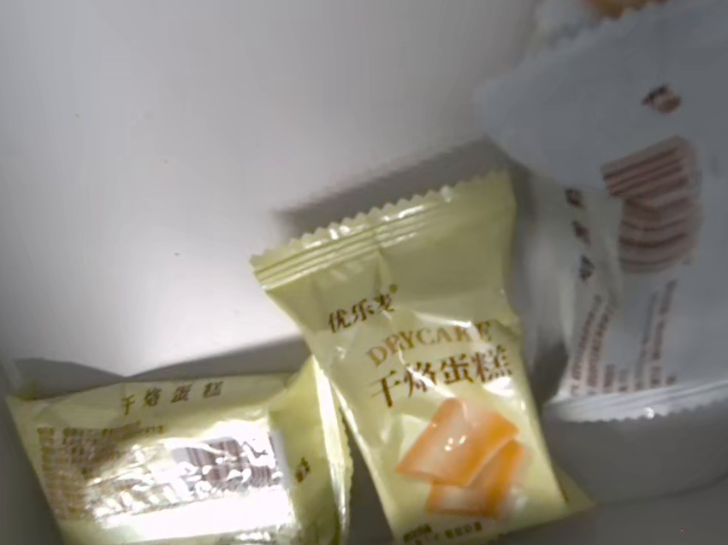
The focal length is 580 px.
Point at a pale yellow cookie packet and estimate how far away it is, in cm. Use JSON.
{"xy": [390, 286], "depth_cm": 11.6}
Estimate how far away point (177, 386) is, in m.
0.138
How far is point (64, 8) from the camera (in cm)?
11.3
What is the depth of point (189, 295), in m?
0.136
